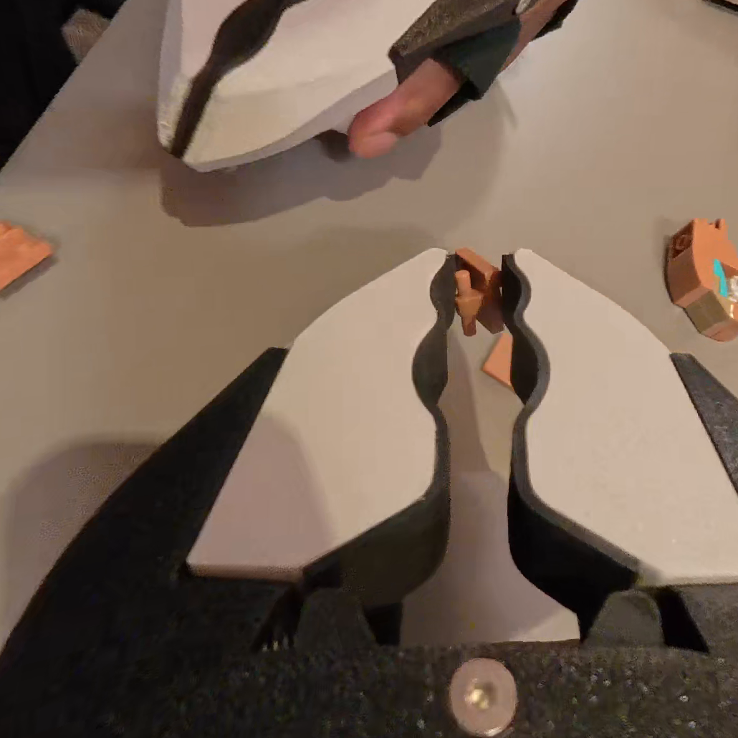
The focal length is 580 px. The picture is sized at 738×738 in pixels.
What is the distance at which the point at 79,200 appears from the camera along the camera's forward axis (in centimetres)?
18.3

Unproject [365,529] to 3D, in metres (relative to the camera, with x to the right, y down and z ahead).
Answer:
(0.001, 0.018, 0.071)

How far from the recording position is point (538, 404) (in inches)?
3.25

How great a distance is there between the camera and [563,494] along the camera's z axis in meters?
0.071

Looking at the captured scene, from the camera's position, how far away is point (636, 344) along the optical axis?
9.1 centimetres

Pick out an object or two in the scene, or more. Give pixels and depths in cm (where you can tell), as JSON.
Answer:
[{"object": "grey counter", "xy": [239, 355]}, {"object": "flat orange-brown plate", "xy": [0, 255], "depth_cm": 16.7}, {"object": "rounded brown brick assembly", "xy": [716, 288], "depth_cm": 19.3}, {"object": "flat tan tile", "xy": [500, 359]}]

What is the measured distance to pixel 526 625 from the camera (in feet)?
0.520

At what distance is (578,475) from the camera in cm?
7.3

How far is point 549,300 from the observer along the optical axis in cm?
10.3

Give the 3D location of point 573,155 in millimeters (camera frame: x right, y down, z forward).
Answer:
(90, -93, 229)

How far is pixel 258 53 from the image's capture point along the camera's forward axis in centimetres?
13.2
